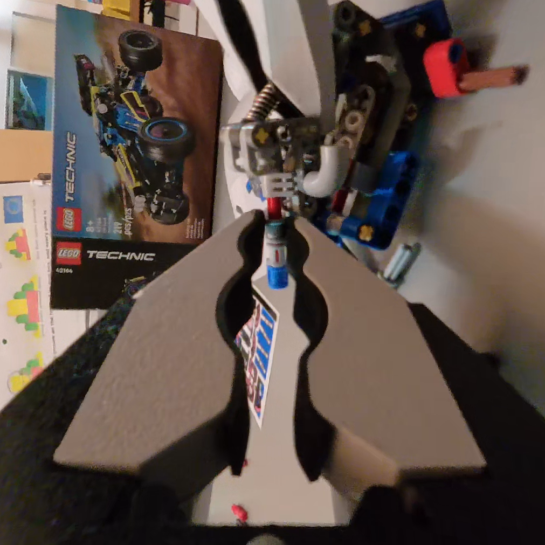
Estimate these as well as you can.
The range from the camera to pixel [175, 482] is 6.7 cm.
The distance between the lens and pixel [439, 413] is 7.3 cm.
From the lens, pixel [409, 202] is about 14.8 cm away.
